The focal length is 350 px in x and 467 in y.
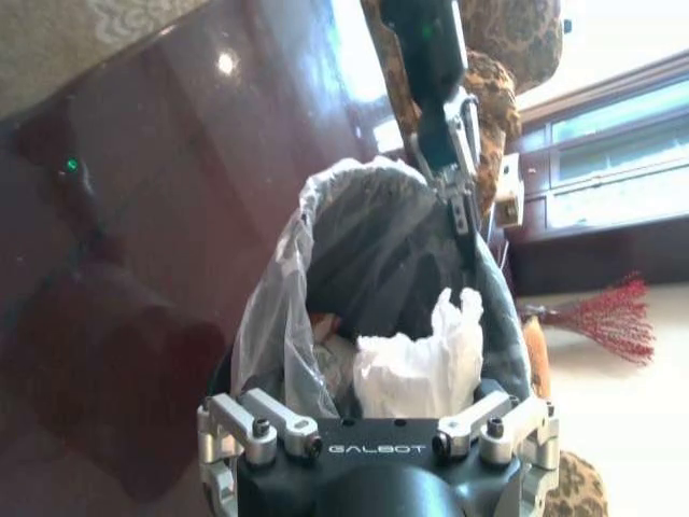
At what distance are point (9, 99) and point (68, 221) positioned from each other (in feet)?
1.92

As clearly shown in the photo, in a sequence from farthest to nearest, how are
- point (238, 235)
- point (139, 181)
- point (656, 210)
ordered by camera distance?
1. point (656, 210)
2. point (238, 235)
3. point (139, 181)

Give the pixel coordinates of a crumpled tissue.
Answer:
[420, 361]

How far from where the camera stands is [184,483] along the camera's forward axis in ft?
1.50

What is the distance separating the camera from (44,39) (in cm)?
78.1

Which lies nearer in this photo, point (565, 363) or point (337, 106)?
point (337, 106)

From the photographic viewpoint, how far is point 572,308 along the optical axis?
90.24 inches

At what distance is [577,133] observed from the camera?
3.21 metres

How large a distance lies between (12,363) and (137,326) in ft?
0.37

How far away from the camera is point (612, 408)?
80.77 inches

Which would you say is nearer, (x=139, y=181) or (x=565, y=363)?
(x=139, y=181)

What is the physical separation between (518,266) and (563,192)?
1.867 ft

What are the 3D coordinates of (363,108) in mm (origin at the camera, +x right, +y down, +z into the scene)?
(39, -309, 922)

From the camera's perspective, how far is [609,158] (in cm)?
278.8

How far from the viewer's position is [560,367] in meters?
2.34

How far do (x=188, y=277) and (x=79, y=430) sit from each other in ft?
0.58

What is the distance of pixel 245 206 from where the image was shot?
1.880ft

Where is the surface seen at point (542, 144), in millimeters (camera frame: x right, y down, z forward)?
(1854, -860, 3335)
